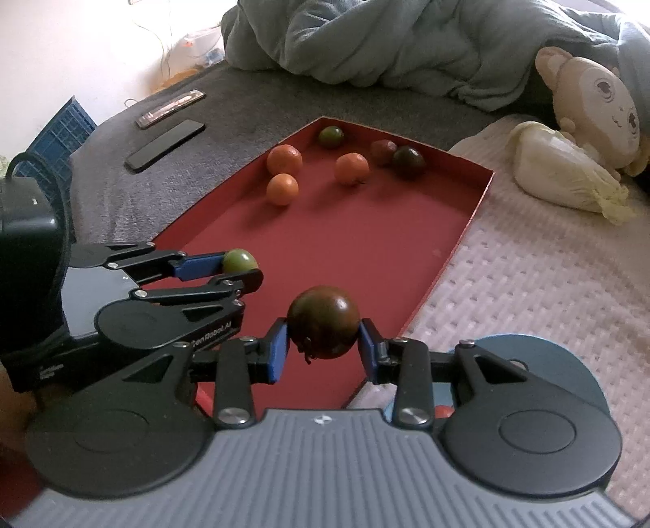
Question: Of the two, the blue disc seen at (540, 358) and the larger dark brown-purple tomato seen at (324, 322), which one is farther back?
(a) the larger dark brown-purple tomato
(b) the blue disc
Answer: b

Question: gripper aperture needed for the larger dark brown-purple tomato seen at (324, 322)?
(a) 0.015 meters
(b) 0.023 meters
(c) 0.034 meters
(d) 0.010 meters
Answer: c

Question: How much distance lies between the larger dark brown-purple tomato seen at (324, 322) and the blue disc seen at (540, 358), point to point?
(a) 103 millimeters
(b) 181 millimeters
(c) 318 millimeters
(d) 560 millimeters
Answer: b

